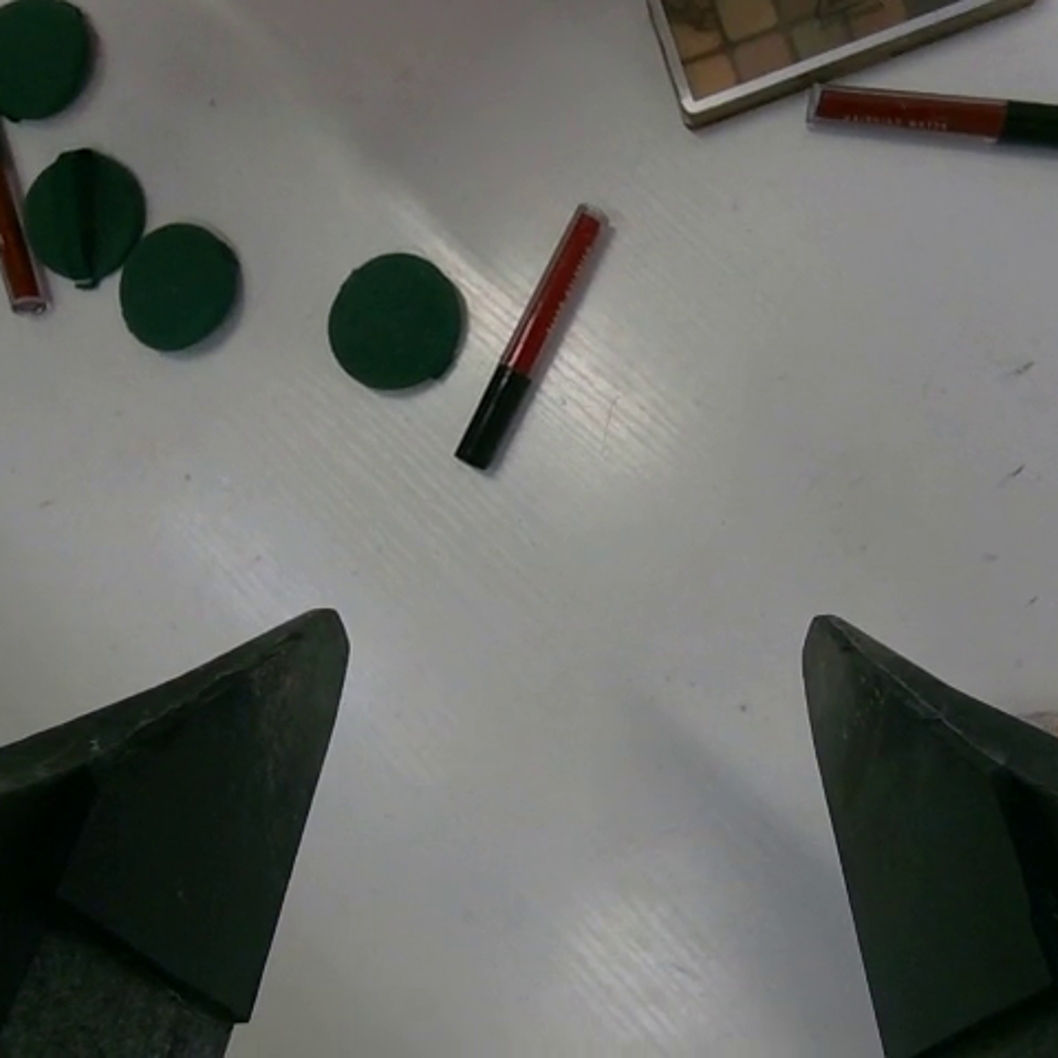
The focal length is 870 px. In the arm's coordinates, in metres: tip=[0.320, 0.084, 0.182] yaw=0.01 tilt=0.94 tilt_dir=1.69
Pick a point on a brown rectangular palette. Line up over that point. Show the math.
Brown rectangular palette: pixel (739, 54)
Where the gripper would land: (661, 603)
Gap right in the picture ≈ 0.030 m
Gap up in the picture ≈ 0.199 m
Picture right, in the arm's axes = (cos(yaw), sin(yaw)) = (cos(0.01), sin(0.01)) = (1.000, 0.010)
Picture up, in the arm's axes = (-sin(yaw), cos(yaw)) = (-0.010, 1.000)
Move = gap right * picture right + gap up * picture up = 0.030 * (1.000, 0.010) + 0.199 * (-0.010, 1.000) = (0.028, 0.199) m
Goal = tip + move = (0.320, 0.084) + (0.028, 0.199) = (0.348, 0.283) m
Length of the move = sqrt(0.028^2 + 0.199^2) = 0.201 m
Lined up to begin with (within 0.02 m)? 0.201 >= 0.02, so no
